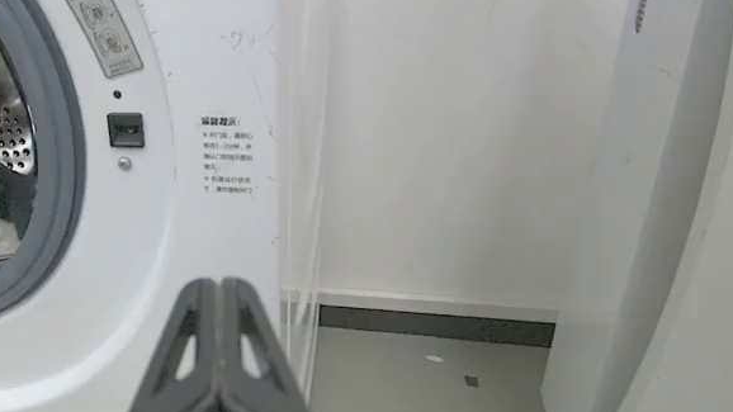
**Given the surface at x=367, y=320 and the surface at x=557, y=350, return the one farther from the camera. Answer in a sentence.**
The more distant is the surface at x=367, y=320.

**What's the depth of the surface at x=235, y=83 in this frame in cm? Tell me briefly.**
Depth: 34.2 cm.

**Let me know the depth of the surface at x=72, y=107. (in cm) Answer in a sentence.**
The camera is 37.2 cm from the surface at x=72, y=107.

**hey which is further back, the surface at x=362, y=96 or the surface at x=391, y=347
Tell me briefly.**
The surface at x=391, y=347.

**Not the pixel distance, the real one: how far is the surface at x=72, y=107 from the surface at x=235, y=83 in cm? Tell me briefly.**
About 11.5 cm, straight-line.

